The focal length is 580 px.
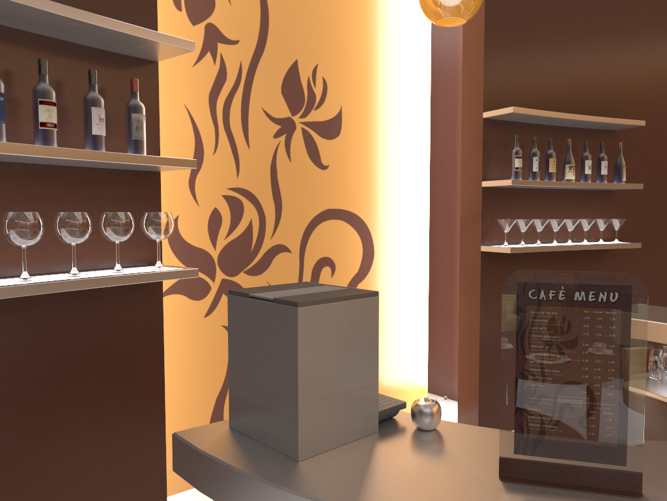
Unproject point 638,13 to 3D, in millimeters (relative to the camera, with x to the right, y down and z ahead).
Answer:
(2292, -1778, 4338)

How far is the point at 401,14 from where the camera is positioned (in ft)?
14.1

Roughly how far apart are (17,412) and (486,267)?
2851 mm

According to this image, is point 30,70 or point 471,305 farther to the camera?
point 471,305

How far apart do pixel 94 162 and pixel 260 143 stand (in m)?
1.72

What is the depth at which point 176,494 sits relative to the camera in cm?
335

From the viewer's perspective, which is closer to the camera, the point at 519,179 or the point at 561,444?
the point at 561,444

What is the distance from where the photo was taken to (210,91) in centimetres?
336

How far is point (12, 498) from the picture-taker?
1982 mm

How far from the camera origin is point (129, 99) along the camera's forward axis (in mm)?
2279

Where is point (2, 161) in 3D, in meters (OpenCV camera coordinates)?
(-1.10, -0.29, 1.91)

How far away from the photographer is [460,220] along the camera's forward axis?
3.97 meters

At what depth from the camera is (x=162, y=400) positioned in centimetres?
245

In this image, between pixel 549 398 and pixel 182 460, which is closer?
pixel 549 398

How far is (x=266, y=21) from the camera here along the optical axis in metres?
3.58

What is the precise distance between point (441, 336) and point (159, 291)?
3225mm

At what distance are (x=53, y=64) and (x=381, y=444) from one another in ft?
5.62

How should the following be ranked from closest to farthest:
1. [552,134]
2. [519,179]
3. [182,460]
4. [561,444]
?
[561,444] → [182,460] → [519,179] → [552,134]

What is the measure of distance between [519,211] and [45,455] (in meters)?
3.16

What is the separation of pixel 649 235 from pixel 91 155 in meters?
4.17

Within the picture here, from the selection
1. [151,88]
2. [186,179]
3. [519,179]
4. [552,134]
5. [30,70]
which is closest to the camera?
[30,70]

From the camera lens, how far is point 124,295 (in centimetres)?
229

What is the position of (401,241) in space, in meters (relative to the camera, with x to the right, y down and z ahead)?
(0.52, -0.07, 4.42)
